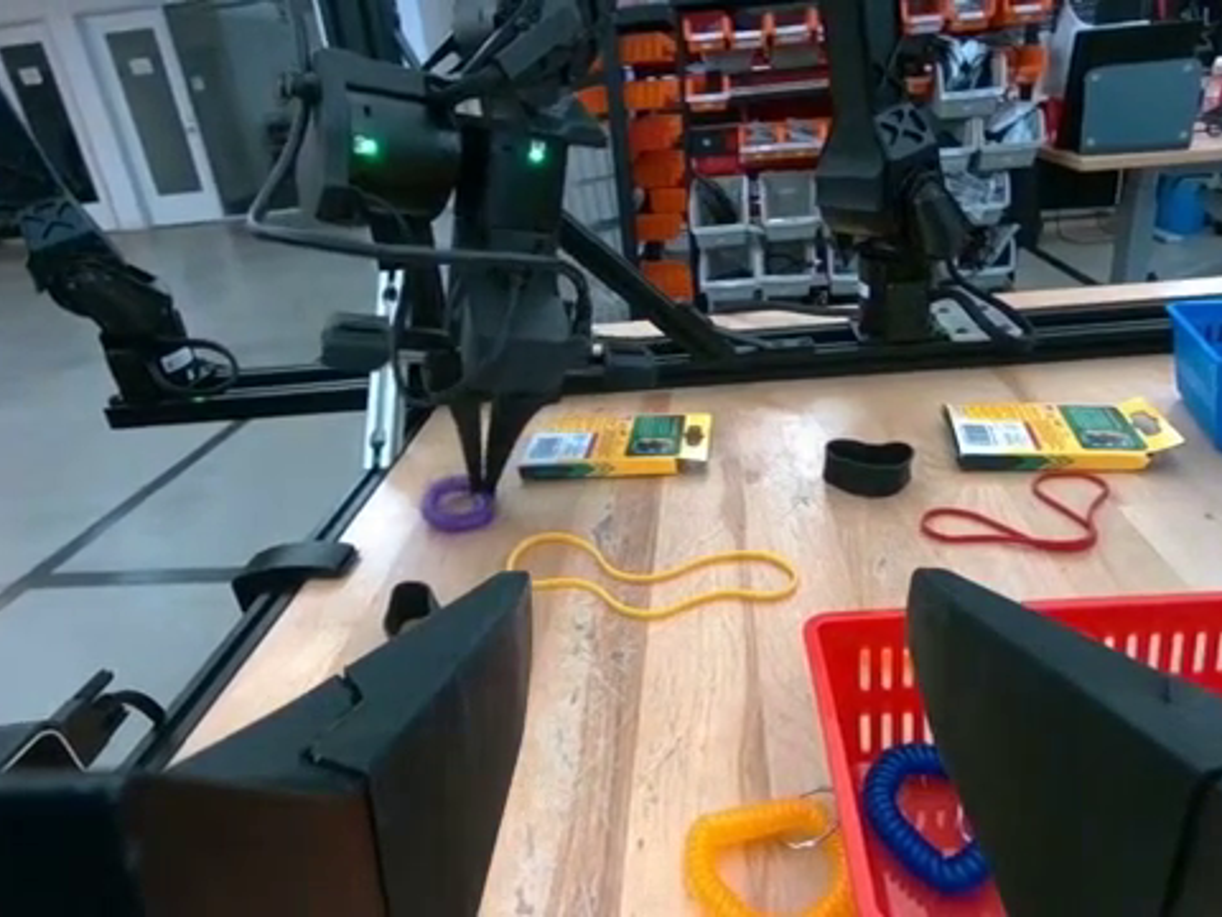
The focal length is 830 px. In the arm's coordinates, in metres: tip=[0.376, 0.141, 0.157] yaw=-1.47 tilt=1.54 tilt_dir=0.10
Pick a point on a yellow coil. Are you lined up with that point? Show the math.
Yellow coil: at (759, 849)
Going straight down, the gripper lands: below the picture
Gap right in the picture ~ 0.007 m
Gap up in the picture ~ 0.099 m
Picture right, in the arm's axes = (cos(yaw), sin(yaw)) = (cos(-1.47), sin(-1.47)) = (0.101, -0.995)
Picture up, in the arm's axes = (-sin(yaw), cos(yaw)) = (0.995, 0.101)
Move = gap right * picture right + gap up * picture up = 0.007 * (0.101, -0.995) + 0.099 * (0.995, 0.101) = (0.099, 0.003) m
Goal = tip + move = (0.376, 0.141) + (0.099, 0.003) = (0.475, 0.144) m
Distance to move = sqrt(0.099**2 + 0.003**2) = 0.099 m
Lined up (within 0.02 m)? 0.099 >= 0.02, so no
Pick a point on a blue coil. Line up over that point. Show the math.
Blue coil: at (912, 813)
Going straight down, the gripper lands: below the picture
Gap right in the picture ~ 0.057 m
Gap up in the picture ~ 0.105 m
Picture right, in the arm's axes = (cos(yaw), sin(yaw)) = (cos(-1.47), sin(-1.47)) = (0.101, -0.995)
Picture up, in the arm's axes = (-sin(yaw), cos(yaw)) = (0.995, 0.101)
Move = gap right * picture right + gap up * picture up = 0.057 * (0.101, -0.995) + 0.105 * (0.995, 0.101) = (0.110, -0.046) m
Goal = tip + move = (0.376, 0.141) + (0.110, -0.046) = (0.486, 0.095) m
Distance to move = sqrt(0.110**2 + (-0.046)**2) = 0.119 m
Lined up already (within 0.02 m)? 0.119 >= 0.02, so no
